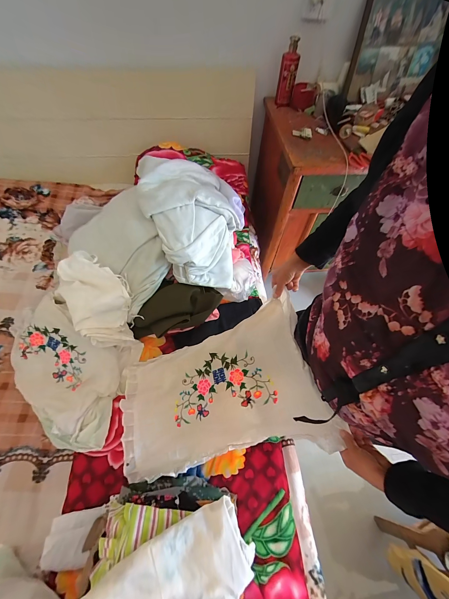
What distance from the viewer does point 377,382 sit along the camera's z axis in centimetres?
27.1

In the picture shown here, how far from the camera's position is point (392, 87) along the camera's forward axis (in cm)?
104.2

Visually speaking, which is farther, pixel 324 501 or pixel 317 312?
pixel 324 501

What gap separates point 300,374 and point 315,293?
73.6 centimetres

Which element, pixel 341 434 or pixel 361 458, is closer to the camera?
pixel 361 458

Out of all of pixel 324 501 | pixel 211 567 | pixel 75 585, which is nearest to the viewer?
pixel 211 567

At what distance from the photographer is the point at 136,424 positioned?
0.711 metres

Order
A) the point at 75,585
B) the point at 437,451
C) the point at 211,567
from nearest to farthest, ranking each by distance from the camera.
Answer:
the point at 437,451
the point at 211,567
the point at 75,585

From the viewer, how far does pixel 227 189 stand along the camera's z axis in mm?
1116

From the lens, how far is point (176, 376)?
0.772 metres

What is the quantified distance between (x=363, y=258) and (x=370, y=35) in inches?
49.46

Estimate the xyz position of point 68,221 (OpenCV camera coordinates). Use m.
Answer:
(-0.659, -0.331, 0.973)

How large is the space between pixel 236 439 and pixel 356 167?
3.402 feet

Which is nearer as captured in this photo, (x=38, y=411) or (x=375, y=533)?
(x=38, y=411)

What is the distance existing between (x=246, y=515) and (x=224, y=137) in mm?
1636

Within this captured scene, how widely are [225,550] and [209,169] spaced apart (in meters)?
1.321

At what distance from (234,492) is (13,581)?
1.728ft

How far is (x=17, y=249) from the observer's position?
1125 millimetres

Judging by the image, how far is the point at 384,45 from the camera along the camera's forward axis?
0.943 m

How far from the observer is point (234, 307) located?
3.167ft

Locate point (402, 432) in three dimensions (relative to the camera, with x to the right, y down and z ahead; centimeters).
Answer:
(20.0, 15.0, 25.9)

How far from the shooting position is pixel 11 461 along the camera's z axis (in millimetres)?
712

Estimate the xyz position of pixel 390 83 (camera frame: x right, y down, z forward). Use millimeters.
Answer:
(744, -967, 1032)
